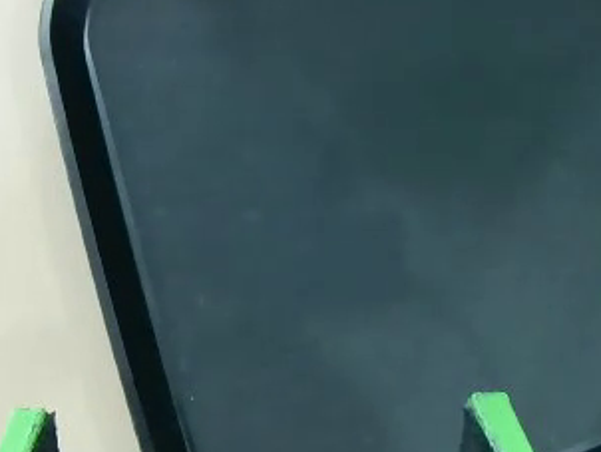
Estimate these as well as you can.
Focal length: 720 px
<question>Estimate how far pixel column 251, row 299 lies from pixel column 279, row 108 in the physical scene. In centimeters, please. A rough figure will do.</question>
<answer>Roughly 7 cm.</answer>
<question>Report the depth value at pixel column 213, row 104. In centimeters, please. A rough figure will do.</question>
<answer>Roughly 26 cm.</answer>
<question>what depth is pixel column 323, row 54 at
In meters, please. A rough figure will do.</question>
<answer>Roughly 0.26 m.</answer>
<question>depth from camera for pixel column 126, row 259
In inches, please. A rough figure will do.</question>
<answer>Roughly 10 in.</answer>
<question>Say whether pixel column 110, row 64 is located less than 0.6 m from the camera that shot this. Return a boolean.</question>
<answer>True</answer>
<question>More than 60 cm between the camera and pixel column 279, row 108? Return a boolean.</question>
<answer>False</answer>
